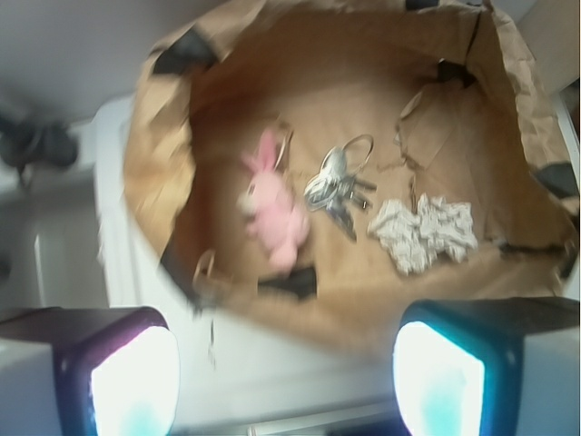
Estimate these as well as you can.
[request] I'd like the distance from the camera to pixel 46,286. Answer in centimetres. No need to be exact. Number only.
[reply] 28
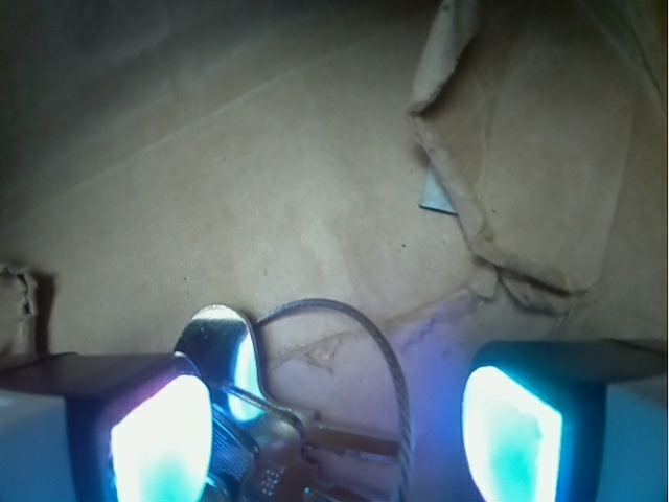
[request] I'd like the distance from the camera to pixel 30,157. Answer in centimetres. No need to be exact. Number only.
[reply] 9
